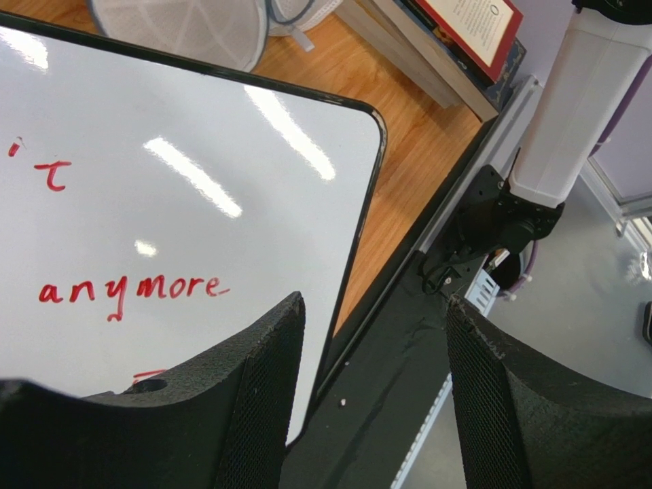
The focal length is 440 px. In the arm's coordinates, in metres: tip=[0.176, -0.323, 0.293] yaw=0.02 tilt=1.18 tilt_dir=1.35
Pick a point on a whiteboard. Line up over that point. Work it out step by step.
Whiteboard: pixel (285, 236)
Spot straight below the gripper: (209, 335)
Offset right in the image ≈ 0.015 m
Offset up in the image ≈ 0.060 m
Image right, in the arm's axes = (cos(yaw), sin(yaw)) = (cos(0.02), sin(0.02)) = (1.000, 0.020)
Image up, in the arm's axes = (-sin(yaw), cos(yaw)) = (-0.020, 1.000)
Move = offset right × image right + offset up × image up = 0.015 × (1.000, 0.020) + 0.060 × (-0.020, 1.000) = (0.014, 0.060) m
Goal = tip + move = (0.176, -0.323) + (0.014, 0.060) = (0.190, -0.263) m
Distance to move = √(0.014² + 0.060²) = 0.062 m
Lined up already (within 0.02 m)? 0.062 ≥ 0.02, so no
